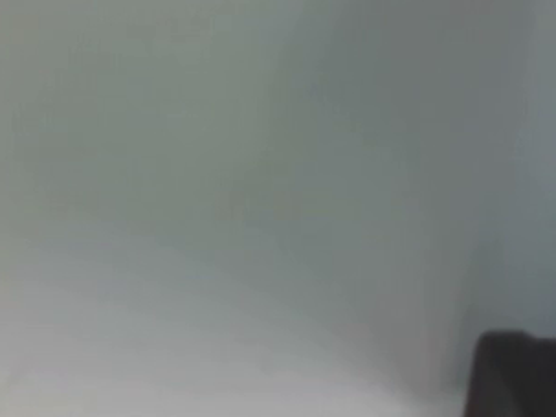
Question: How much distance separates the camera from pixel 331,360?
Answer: 13.3 centimeters

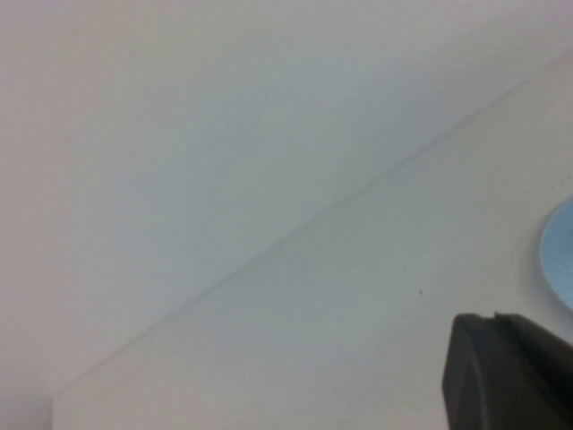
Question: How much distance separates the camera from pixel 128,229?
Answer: 55.0 centimeters

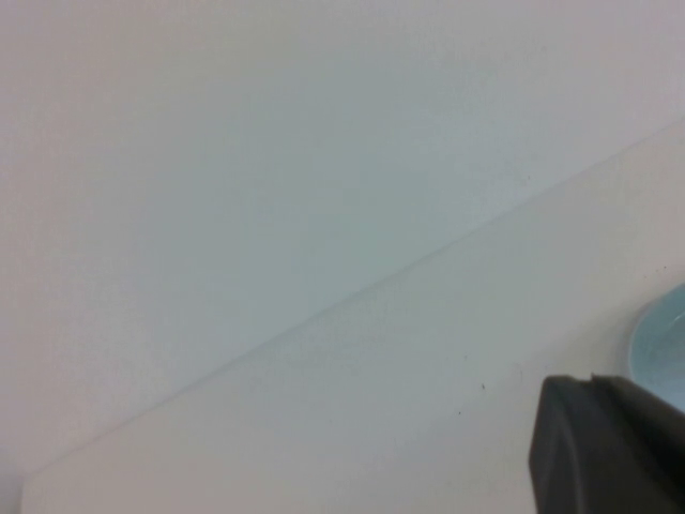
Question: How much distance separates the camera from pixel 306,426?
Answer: 54.1 centimeters

